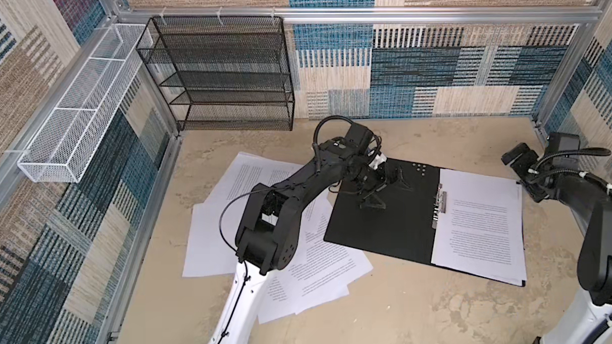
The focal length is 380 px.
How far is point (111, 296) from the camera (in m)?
0.935
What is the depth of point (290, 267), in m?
0.925
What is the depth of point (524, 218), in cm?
100.1
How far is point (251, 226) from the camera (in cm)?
64.3
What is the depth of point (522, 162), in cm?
89.9
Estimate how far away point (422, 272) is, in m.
0.912
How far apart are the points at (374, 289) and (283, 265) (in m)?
0.319
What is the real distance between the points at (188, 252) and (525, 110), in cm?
110.6
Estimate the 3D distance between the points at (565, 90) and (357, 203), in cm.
72.3
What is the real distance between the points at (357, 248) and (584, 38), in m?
0.820
